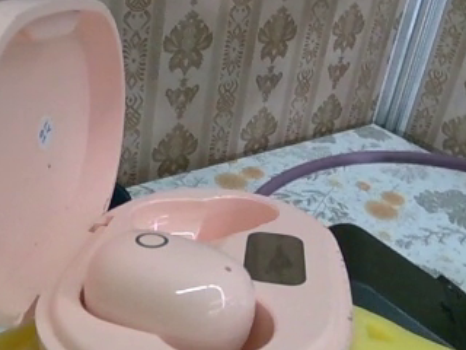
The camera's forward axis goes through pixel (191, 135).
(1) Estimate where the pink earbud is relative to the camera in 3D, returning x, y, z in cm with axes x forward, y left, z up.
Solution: 6.3, 0.2, -1.7
